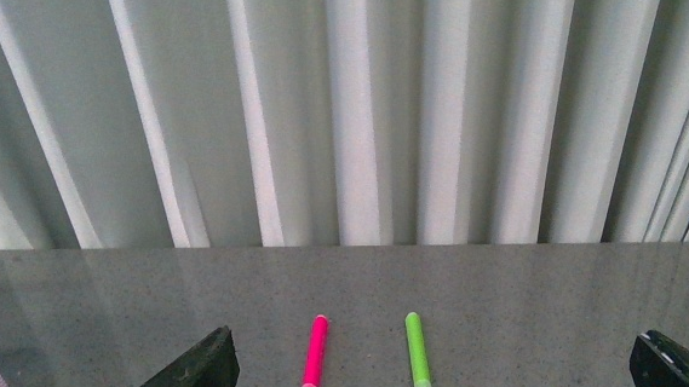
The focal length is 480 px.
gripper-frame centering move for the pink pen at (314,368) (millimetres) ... left by 76, then down by 264
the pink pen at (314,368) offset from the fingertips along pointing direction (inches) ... 9.9
